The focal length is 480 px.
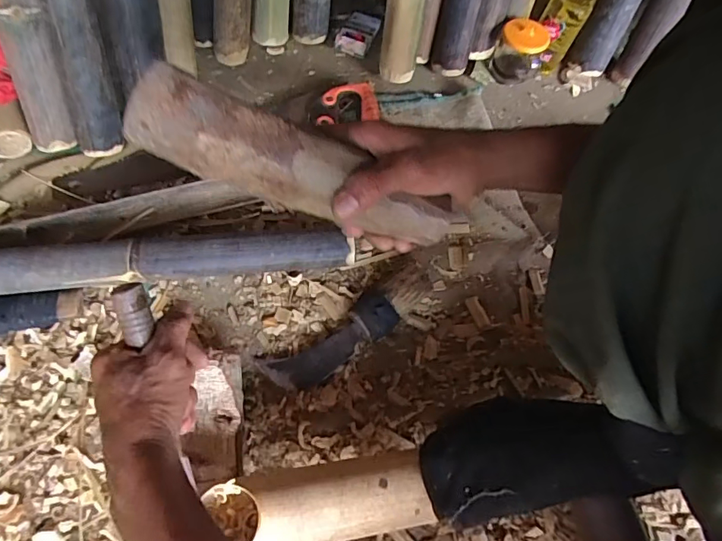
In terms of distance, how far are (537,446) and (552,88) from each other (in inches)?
26.39

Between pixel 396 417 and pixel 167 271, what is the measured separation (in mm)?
322

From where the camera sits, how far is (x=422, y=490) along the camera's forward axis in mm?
464

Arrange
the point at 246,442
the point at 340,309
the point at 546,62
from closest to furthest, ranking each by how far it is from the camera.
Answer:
the point at 246,442
the point at 340,309
the point at 546,62

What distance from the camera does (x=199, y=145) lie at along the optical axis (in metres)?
0.324

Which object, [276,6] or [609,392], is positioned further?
[276,6]

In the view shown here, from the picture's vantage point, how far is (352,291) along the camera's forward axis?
64.3 cm

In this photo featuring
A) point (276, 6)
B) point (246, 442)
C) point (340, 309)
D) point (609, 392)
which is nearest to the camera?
point (609, 392)

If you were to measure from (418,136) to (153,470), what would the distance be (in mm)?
286

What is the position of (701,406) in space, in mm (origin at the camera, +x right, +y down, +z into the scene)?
(166, 65, 262)

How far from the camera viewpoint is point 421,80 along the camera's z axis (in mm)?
820

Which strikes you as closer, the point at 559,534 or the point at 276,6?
the point at 559,534

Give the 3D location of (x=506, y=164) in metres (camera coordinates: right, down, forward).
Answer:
(0.110, -0.083, 0.371)

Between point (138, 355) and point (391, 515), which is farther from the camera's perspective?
point (391, 515)

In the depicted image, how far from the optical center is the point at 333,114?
749mm

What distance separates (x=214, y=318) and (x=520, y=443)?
1.206 ft

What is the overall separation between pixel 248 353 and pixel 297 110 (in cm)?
38.3

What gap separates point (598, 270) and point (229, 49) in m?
0.695

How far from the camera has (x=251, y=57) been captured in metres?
0.794

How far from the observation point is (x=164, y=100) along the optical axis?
30.9 cm

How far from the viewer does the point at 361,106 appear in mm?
761

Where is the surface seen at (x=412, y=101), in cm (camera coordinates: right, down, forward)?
(8.6, -29.2, 80.3)

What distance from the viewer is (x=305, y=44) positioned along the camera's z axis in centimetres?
80.7
